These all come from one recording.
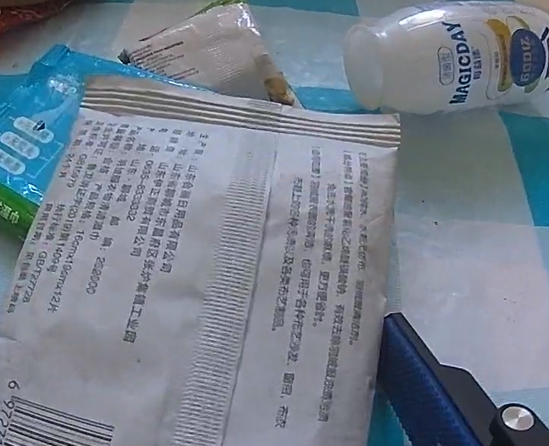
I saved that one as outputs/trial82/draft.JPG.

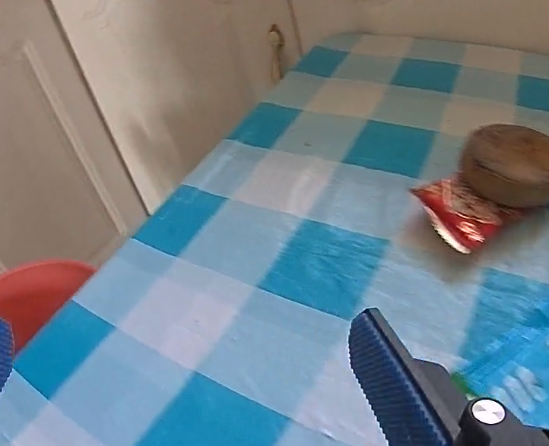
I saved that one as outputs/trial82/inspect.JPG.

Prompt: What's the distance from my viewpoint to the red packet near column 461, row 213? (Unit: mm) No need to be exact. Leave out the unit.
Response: 242

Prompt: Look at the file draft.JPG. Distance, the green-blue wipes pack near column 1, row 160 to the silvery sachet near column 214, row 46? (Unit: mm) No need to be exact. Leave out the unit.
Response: 82

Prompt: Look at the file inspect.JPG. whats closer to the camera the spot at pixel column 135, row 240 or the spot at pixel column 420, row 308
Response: spot at pixel column 420, row 308

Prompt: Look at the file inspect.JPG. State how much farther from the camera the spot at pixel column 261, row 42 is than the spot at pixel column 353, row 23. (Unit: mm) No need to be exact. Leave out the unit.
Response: 70

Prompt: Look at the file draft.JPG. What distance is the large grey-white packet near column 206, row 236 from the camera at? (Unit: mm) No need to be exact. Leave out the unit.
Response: 110

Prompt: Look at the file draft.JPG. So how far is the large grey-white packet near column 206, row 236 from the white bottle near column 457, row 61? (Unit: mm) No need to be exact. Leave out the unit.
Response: 102

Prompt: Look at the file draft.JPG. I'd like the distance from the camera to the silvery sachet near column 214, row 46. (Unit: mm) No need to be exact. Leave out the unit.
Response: 154

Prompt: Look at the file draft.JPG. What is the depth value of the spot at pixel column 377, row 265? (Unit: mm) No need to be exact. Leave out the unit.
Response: 113

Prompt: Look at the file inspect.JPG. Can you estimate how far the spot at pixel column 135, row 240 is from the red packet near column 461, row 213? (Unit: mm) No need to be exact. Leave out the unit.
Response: 199

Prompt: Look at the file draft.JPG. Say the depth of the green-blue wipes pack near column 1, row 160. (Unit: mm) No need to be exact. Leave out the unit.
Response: 131

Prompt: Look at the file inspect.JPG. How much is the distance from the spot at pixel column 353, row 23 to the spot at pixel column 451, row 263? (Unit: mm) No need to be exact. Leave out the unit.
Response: 323

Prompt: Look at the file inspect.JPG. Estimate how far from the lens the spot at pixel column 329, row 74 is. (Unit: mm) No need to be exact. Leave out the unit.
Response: 413

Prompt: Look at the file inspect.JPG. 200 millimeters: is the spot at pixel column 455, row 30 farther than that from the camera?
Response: yes

